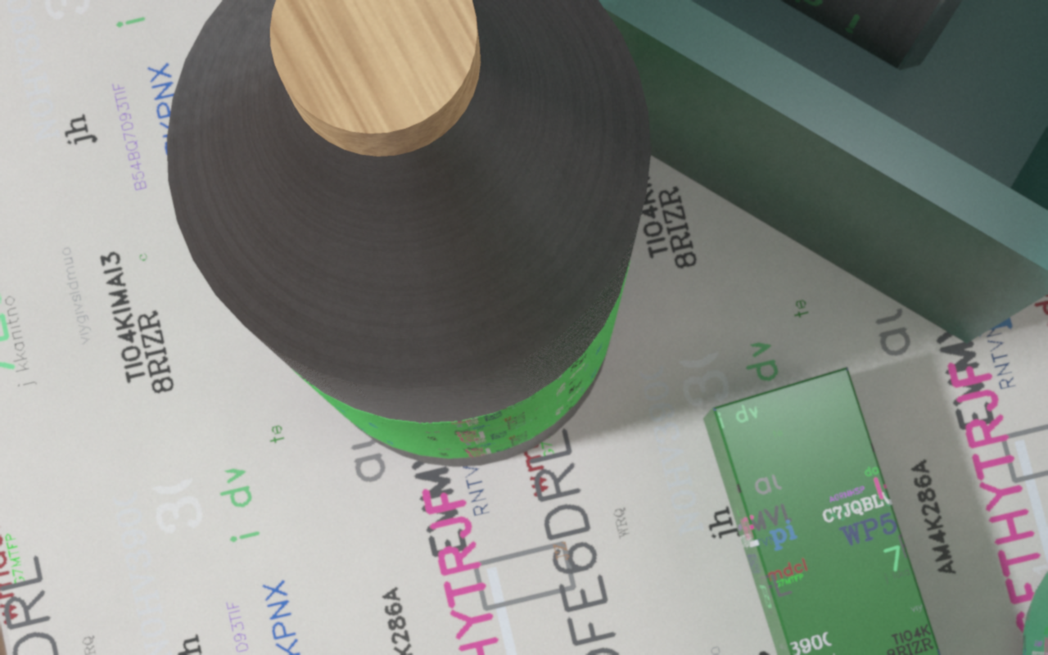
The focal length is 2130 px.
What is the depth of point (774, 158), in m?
0.543
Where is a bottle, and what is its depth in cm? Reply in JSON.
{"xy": [417, 205], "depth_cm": 33.8}
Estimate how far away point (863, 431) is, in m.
0.574
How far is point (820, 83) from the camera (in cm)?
50.1
